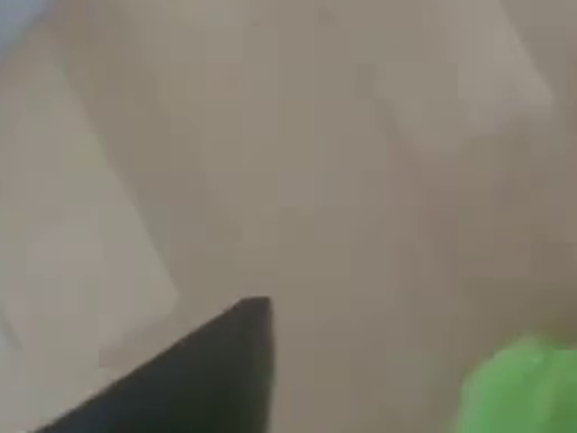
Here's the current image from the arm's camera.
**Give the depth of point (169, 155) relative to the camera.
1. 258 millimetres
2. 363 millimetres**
1

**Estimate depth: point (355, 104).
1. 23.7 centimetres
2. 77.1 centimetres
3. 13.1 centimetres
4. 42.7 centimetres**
1

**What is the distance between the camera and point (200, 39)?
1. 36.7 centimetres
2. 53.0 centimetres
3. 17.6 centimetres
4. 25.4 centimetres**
4

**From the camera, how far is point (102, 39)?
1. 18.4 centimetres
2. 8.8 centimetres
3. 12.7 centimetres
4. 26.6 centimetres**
4

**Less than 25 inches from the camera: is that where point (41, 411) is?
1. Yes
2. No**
1

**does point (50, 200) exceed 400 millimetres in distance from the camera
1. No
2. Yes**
1

